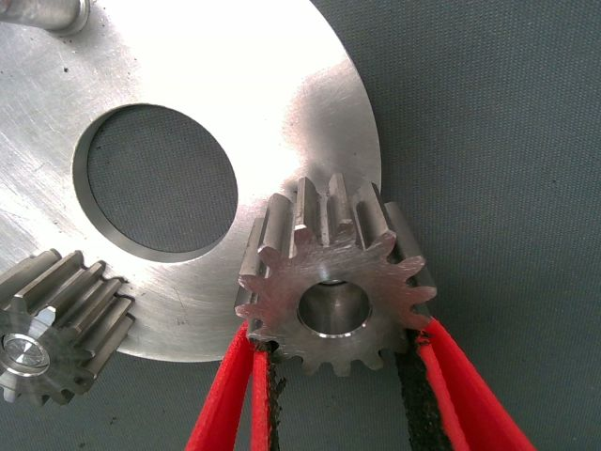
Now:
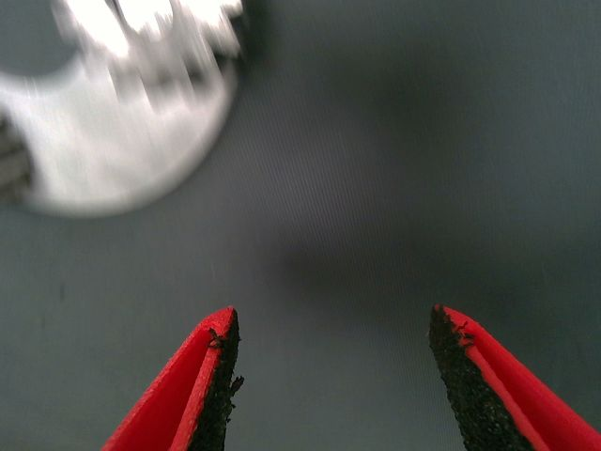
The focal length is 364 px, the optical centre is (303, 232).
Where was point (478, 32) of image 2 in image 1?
[547, 248]
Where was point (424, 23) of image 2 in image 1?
[508, 238]
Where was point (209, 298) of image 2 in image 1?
hidden
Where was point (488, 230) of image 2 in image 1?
[529, 386]
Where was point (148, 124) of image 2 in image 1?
hidden
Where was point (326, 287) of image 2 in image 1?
[381, 422]
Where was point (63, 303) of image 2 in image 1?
[112, 424]
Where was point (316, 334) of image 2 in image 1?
out of view
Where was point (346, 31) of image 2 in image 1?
[446, 237]
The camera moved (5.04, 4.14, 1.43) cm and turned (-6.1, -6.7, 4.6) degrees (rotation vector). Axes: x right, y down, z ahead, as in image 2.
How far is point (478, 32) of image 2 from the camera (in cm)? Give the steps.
In image 1: (547, 248)
Lens distortion: small
With the camera's turn undone = (547, 248) rotated by (6.1, 6.7, -4.6) degrees = (614, 185)
Parallax in y = 185 - 32 = 153 px
Pixels from centre = 185 - 232 = -47 px
Depth = (focal length * move down - pixels from centre * move ahead) / parallax = (364 * 4.14 - (-47) * 1.43) / 153 = (1506.96 - (-67.21)) / 153 = 1574.17 / 153 = 10.3 cm
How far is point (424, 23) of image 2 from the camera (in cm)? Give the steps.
In image 1: (508, 238)
Lens distortion: small
With the camera's turn undone = (508, 238) rotated by (6.1, 6.7, -4.6) degrees = (568, 178)
Parallax in y = 178 - 23 = 155 px
Pixels from centre = 178 - 232 = -54 px
Depth = (focal length * move down - pixels from centre * move ahead) / parallax = (364 * 4.14 - (-54) * 1.43) / 155 = (1506.96 - (-77.22)) / 155 = 1584.18 / 155 = 10.2 cm
